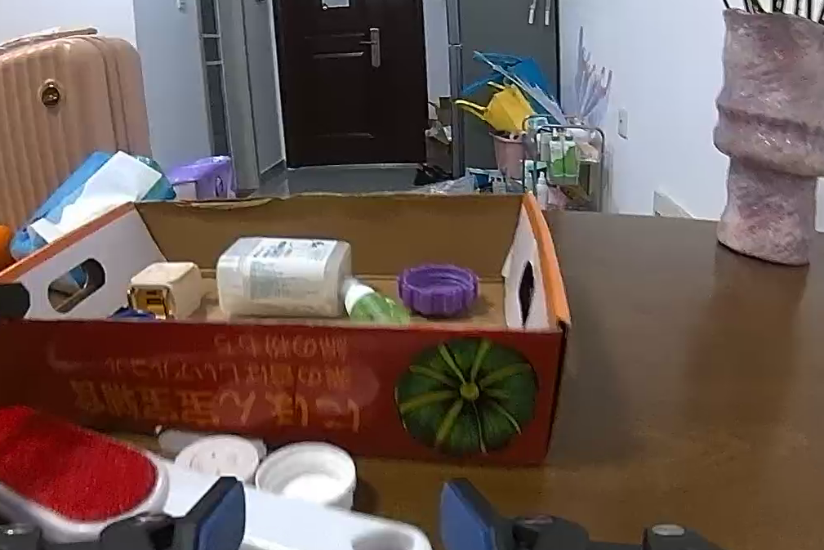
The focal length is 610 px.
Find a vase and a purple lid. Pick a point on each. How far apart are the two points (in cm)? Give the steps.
Vase: at (775, 131), depth ≈ 42.2 cm
Purple lid: at (434, 290), depth ≈ 39.8 cm
Gap in the image plane ≈ 36.5 cm
Depth gap = 42.2 - 39.8 = 2.4 cm
Total distance = √(gap in the image plane² + depth gap²) = √(36.5² + 2.4²) = 36.6 cm
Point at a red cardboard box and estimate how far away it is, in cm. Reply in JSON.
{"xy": [471, 386], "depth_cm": 24.6}
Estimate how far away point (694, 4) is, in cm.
100.6
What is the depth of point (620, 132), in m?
1.72
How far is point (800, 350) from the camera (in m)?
0.33
